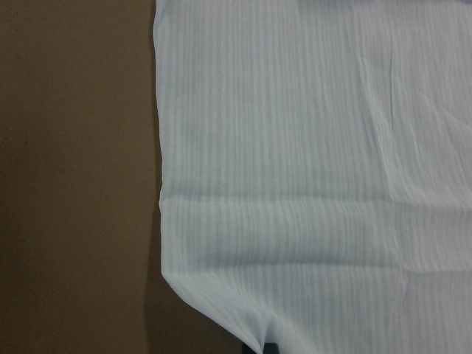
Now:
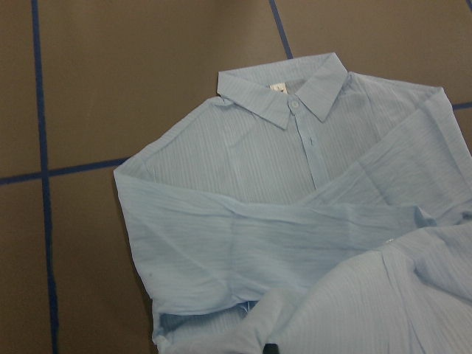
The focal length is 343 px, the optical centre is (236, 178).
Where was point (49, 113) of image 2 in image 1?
out of view
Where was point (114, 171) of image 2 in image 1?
out of view
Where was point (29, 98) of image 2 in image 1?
out of view
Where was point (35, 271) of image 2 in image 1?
out of view
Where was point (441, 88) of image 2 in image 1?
out of view
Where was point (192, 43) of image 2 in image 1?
out of view
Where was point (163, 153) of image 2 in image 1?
out of view
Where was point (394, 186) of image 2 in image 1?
out of view
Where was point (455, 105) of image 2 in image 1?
out of view
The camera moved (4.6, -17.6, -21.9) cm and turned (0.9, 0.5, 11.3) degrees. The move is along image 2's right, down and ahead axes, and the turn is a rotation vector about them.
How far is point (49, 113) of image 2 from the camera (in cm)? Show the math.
Same point in image 1: out of view, so can't triangulate
Estimated depth: about 49.9 cm
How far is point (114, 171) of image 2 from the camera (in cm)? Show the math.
Same point in image 1: out of view, so can't triangulate
Estimated depth: about 48.0 cm
